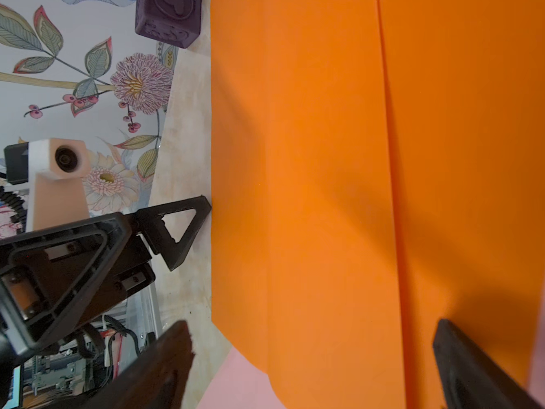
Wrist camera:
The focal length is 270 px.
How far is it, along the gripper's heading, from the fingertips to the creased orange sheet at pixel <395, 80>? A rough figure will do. Approximately 0.05 m
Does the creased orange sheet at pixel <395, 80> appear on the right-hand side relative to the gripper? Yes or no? Yes
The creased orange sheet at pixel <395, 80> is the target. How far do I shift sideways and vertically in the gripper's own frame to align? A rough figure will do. Right by 0.03 m / up by 0.07 m
